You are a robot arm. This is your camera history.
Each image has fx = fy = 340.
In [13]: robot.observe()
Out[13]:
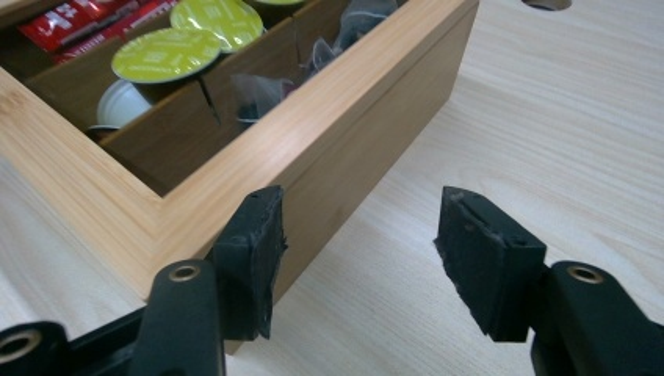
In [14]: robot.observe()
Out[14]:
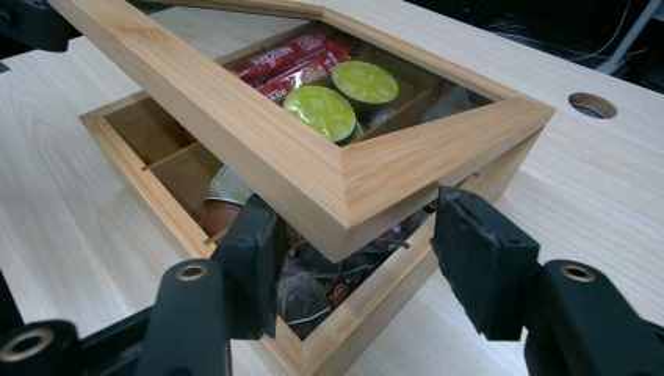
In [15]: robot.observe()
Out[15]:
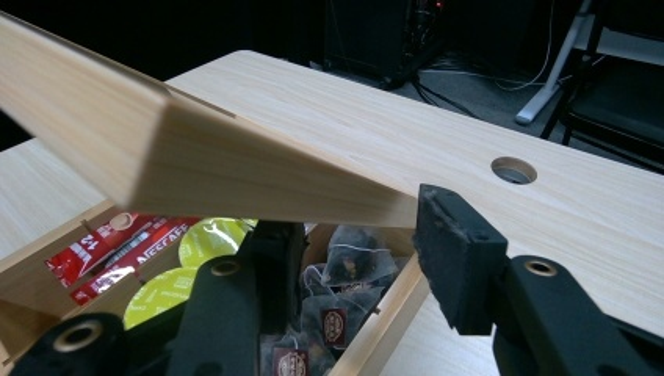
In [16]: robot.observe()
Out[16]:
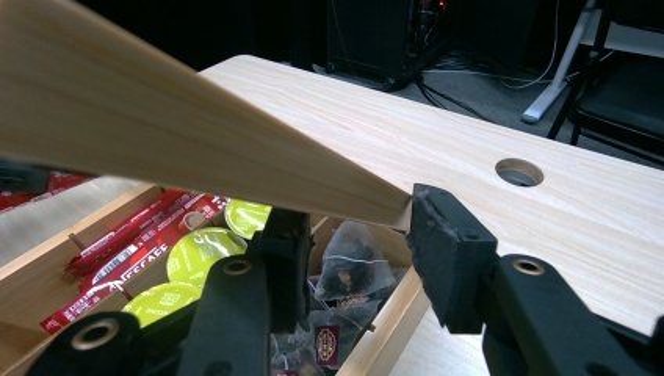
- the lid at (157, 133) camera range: 43 millimetres
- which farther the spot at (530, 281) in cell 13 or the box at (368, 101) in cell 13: the box at (368, 101) in cell 13
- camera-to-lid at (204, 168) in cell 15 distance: 50 millimetres
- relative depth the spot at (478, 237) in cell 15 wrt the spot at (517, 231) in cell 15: -258 millimetres
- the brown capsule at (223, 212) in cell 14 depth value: 202 millimetres
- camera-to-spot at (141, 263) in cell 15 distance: 226 millimetres
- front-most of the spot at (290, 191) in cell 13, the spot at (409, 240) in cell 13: the spot at (290, 191) in cell 13
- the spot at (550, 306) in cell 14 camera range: 61 millimetres
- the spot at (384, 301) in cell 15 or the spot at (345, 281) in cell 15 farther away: the spot at (345, 281) in cell 15
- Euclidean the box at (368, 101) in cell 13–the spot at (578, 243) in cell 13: 148 millimetres
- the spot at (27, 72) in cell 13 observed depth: 207 millimetres
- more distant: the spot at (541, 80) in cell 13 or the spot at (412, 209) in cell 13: the spot at (541, 80) in cell 13
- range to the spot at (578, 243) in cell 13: 190 millimetres
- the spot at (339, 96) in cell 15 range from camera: 531 millimetres
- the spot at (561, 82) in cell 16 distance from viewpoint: 1727 millimetres
